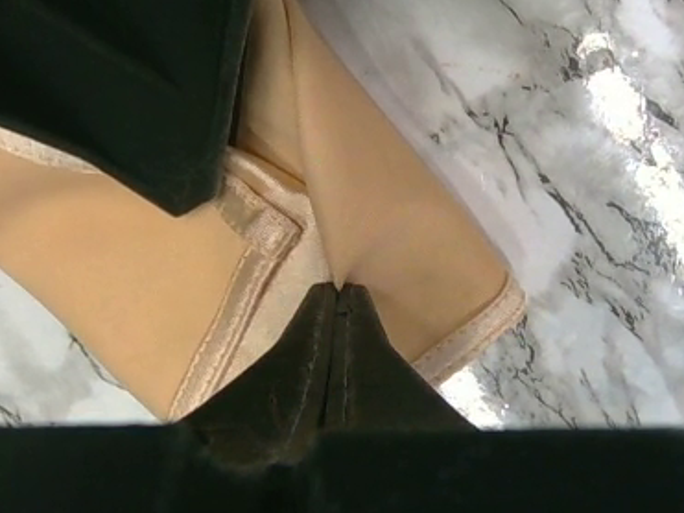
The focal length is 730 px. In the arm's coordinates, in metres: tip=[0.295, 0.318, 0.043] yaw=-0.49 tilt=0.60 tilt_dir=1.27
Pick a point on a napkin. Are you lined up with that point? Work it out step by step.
Napkin: at (384, 213)
Spot straight below the gripper: (359, 257)
Offset right in the picture ≈ 0.009 m
Offset up in the picture ≈ 0.017 m
Picture right, in the arm's axes = (cos(yaw), sin(yaw)) = (cos(-0.49), sin(-0.49)) = (0.882, -0.471)
Picture up, in the arm's axes = (-sin(yaw), cos(yaw)) = (0.471, 0.882)
Move = offset right × picture right + offset up × picture up = 0.009 × (0.882, -0.471) + 0.017 × (0.471, 0.882) = (0.016, 0.011) m
Goal = tip + move = (0.295, 0.318) + (0.016, 0.011) = (0.311, 0.329) m
Length of the move = √(0.016² + 0.011²) = 0.019 m
Lined up (within 0.02 m)? 0.019 < 0.02, so yes
